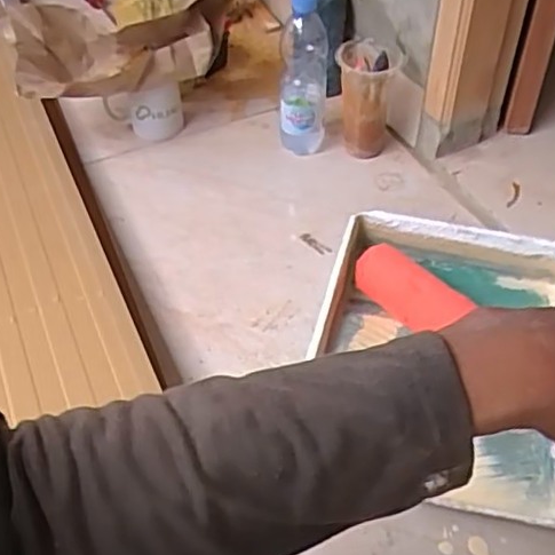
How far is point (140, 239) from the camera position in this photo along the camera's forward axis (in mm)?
944

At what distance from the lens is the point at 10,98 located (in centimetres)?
100.4

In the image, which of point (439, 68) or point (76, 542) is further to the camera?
point (439, 68)

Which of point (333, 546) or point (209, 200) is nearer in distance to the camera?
point (333, 546)

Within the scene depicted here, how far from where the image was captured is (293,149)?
1068mm

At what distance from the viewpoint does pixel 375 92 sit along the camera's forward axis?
3.219ft

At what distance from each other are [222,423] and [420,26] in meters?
0.860

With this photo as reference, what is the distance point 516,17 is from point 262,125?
40.4cm

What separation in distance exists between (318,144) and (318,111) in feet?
0.174

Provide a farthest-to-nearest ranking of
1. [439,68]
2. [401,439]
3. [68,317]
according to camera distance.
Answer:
[439,68] > [68,317] > [401,439]

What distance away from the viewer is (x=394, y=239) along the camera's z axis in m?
0.878

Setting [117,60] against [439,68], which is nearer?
[439,68]

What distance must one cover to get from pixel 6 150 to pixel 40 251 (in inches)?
8.31

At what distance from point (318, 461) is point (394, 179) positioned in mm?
808

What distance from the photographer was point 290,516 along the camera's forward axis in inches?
10.80

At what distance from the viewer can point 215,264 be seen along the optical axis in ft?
3.003

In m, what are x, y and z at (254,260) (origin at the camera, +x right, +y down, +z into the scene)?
(-0.029, -0.022, 0.915)

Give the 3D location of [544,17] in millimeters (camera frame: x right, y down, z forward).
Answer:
(355, -346, 971)

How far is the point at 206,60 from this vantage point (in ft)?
3.375

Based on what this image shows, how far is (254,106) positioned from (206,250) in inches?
13.11

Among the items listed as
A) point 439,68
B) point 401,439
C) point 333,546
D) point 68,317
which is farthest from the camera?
point 439,68

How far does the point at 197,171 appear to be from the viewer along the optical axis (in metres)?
1.049

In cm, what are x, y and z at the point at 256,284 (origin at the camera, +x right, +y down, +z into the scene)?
(-2.6, 0.9, 90.1)
